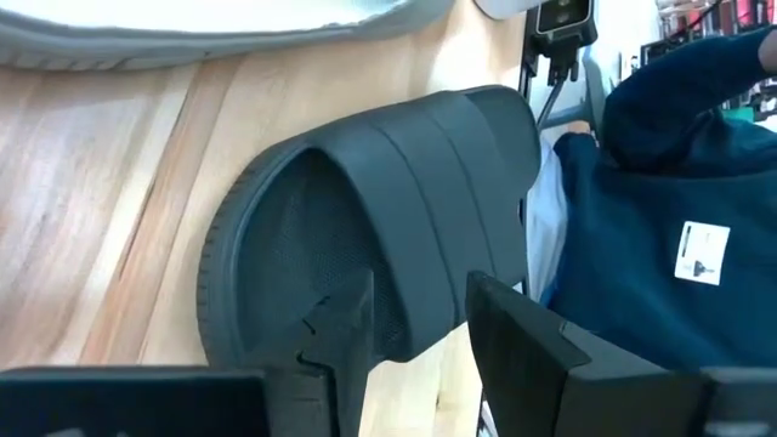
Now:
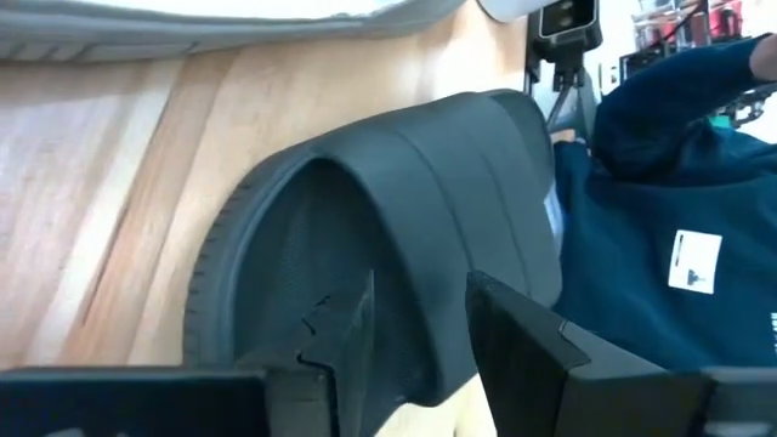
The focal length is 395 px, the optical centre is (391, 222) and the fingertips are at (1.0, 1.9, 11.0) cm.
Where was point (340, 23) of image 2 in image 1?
[332, 32]
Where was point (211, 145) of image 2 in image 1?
[221, 136]
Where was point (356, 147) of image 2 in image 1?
[342, 140]
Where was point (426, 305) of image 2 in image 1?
[402, 275]
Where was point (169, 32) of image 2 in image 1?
[187, 46]
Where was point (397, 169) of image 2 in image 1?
[377, 161]
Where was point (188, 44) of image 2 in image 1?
[202, 54]
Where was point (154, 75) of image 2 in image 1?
[175, 78]
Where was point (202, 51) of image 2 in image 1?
[213, 58]
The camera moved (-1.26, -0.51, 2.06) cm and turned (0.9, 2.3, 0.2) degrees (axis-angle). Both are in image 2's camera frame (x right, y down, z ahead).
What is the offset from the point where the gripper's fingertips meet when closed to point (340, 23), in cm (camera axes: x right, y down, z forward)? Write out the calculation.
Match in image 1: (332, 32)
Lens distortion: small
Corrected for the turn = (332, 32) rotated by (-0.9, -2.3, -0.2) degrees = (316, 39)
Shift in x = 316 - 340 = -24 px
Pixels from centre = 316 - 391 = -75 px
Depth = (focal length · move right - pixels from centre · move ahead) / shift = (395 · (-1.26) - (-75) · 2.06) / (-24) = (-497.7 - (-154.5)) / (-24) = -343.2 / (-24) = 14.3 cm
Right of the camera = (x - centre x) · depth / focal length = (340 - 391) · 14.3 / 395 = -1.8 cm
Down from the camera = (y - centre y) · depth / focal length = (23 - 222) · 14.3 / 395 = -7.2 cm
From the fingertips = (right, down, depth) - fingertips = (-1.8, -7.2, 14.3) - (1.0, 1.9, 11.0) = (-2.8, -9.1, 3.3) cm
Between the fingers? no
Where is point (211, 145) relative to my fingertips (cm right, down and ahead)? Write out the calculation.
Match in image 1: (221, 136)
Lens distortion: small
Corrected for the turn = (221, 136) rotated by (-0.9, -2.3, -0.2) degrees = (202, 142)
Shift in x = 202 - 211 = -9 px, too small to triangulate
Estimated depth ≈ 12.3 cm
Right of the camera = (x - centre x) · depth / focal length = (211 - 391) · 12.3 / 395 = -5.6 cm
Down from the camera = (y - centre y) · depth / focal length = (145 - 222) · 12.3 / 395 = -2.4 cm
From the fingertips = (right, down, depth) - fingertips = (-5.6, -2.4, 12.3) - (1.0, 1.9, 11.0) = (-6.6, -4.3, 1.3) cm
Between the fingers? no
